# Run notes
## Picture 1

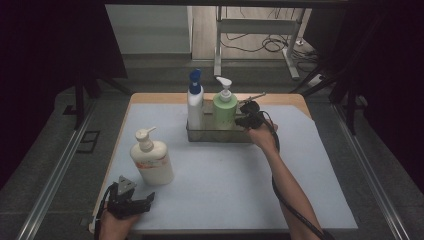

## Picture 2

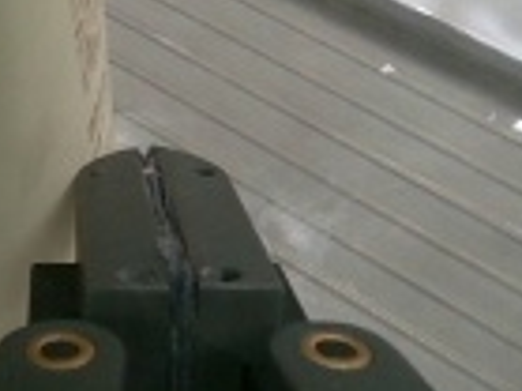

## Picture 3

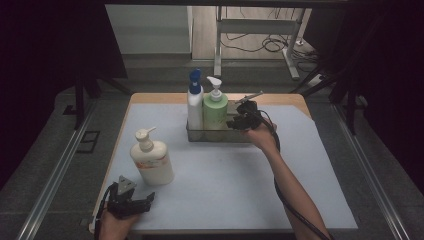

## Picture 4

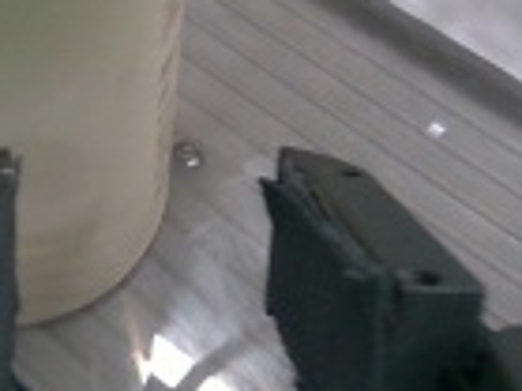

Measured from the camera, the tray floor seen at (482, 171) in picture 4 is 9 inches away.
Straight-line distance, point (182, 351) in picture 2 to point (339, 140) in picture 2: 4 inches.
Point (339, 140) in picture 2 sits 7 inches from the camera.
